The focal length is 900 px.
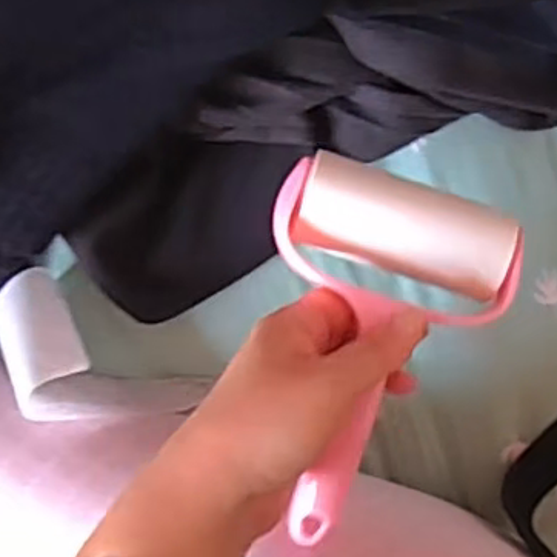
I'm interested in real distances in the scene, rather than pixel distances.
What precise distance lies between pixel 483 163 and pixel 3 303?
0.278 m

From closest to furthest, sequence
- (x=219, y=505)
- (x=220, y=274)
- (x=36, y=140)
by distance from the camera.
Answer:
(x=219, y=505), (x=36, y=140), (x=220, y=274)

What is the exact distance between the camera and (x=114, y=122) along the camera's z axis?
431 mm

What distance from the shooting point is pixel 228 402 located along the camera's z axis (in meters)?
0.357

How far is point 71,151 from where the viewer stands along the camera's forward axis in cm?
44.0

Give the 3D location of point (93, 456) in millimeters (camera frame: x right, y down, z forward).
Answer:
(-94, 90, 458)

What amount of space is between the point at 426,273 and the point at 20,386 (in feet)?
0.683

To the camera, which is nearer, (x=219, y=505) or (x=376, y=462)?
(x=219, y=505)

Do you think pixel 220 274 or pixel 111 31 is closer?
pixel 111 31

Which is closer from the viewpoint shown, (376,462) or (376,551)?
(376,551)

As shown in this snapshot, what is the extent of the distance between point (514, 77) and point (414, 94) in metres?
0.057

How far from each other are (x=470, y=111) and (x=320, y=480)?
0.224m

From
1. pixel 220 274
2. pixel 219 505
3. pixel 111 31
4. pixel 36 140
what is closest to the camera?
pixel 219 505

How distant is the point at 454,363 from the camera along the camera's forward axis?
0.519m

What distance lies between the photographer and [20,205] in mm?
454

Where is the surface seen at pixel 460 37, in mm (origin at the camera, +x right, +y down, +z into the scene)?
(96, -126, 480)

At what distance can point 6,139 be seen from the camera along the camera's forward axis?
43.7 cm

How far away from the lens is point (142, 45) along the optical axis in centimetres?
40.3

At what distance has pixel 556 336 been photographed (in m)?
0.515

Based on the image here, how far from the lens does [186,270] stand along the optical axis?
507mm

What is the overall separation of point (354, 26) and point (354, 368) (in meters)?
0.196

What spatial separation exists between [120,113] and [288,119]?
0.110 m

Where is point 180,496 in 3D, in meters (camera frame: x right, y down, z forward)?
(-0.037, 0.081, 0.336)
